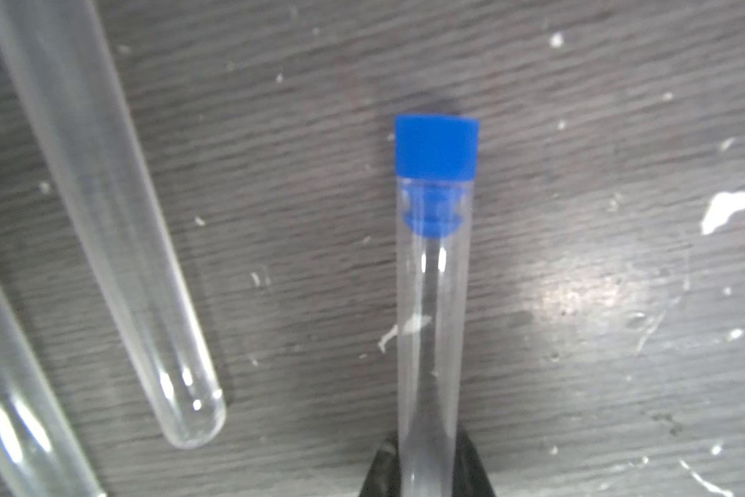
Question: What distance along the pointing axis separates the jaws from the test tube at (42,15)?
Answer: Roughly 16mm.

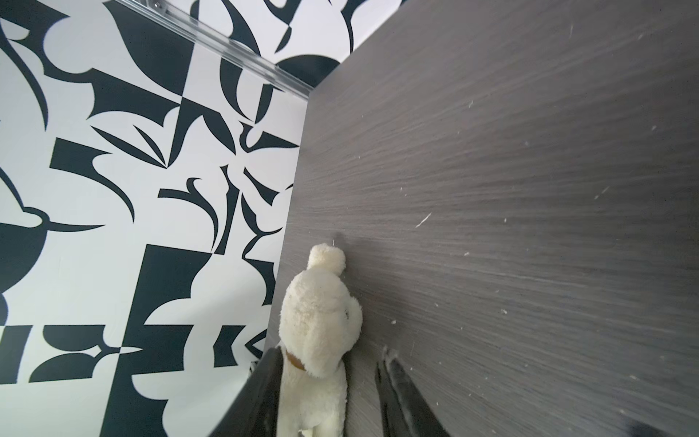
Question: What distance along the pointing axis separates the jaws from the cream plush dog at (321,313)?
Answer: Roughly 138mm.

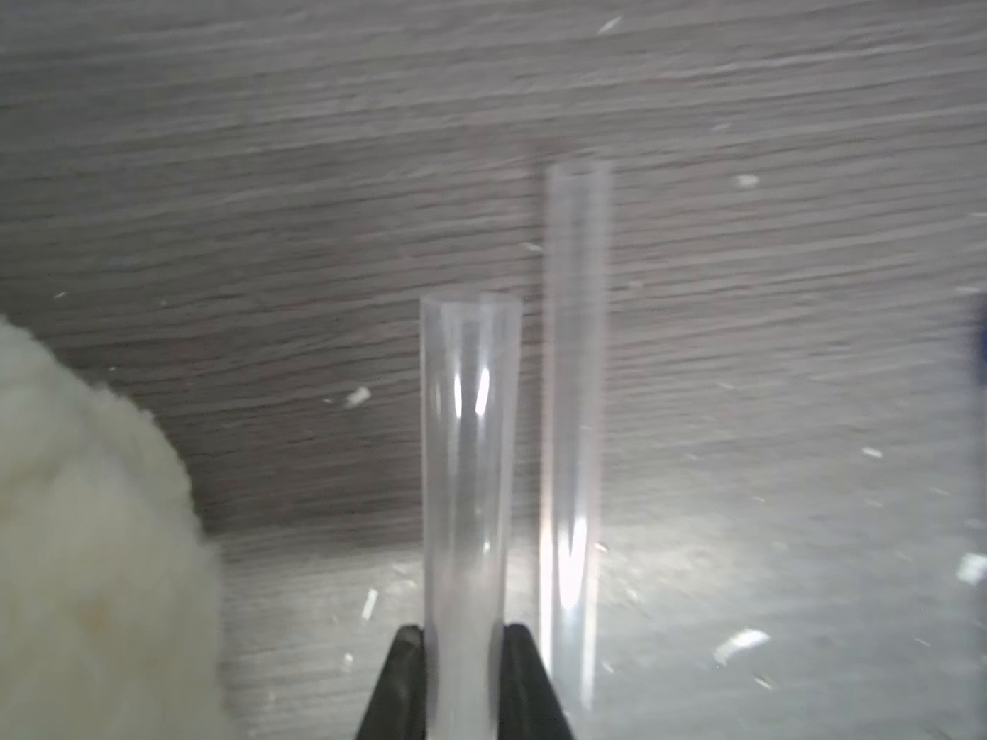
Question: What distance along the pointing axis separates the jaws from the tube at (580,178)?
Answer: Roughly 75mm.

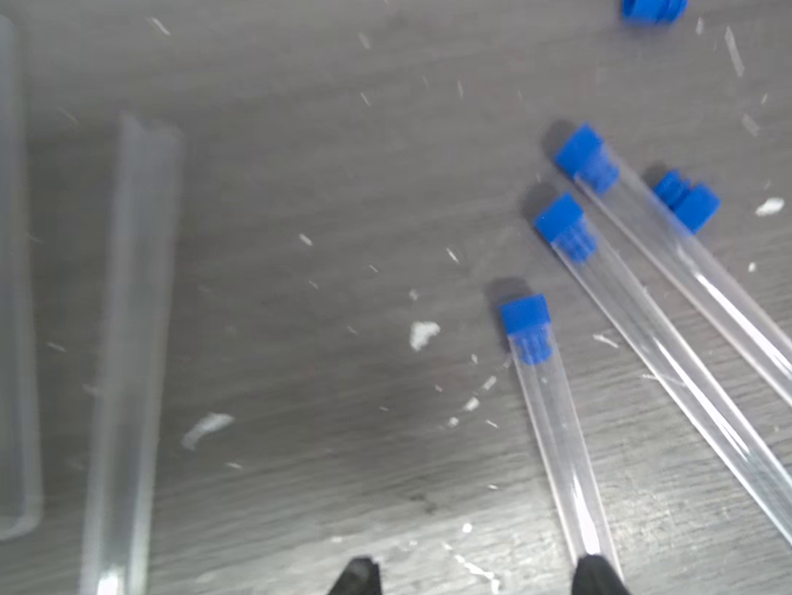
Question: What distance along the pointing axis separates the jaws from the test tube at (599,267)?
Answer: Roughly 100mm.

